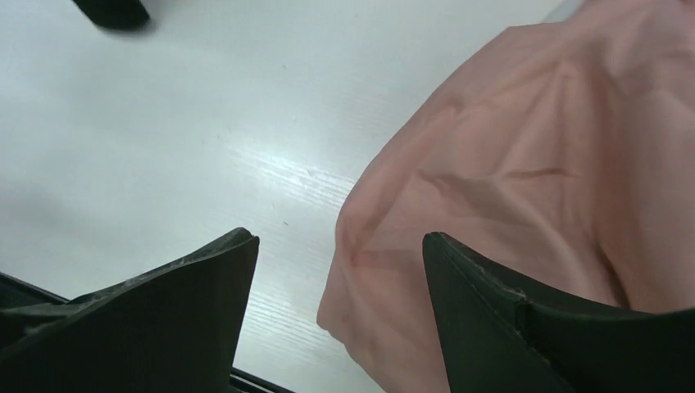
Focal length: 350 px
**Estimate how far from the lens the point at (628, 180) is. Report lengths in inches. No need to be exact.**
7 inches.

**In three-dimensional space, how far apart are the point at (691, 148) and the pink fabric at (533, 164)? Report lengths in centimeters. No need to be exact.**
7 centimeters.

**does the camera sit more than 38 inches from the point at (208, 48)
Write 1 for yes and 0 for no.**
0

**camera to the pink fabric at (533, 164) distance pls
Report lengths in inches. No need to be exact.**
8 inches.

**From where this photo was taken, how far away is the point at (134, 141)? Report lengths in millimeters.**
380 millimeters.

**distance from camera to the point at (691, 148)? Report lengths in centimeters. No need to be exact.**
17 centimeters.

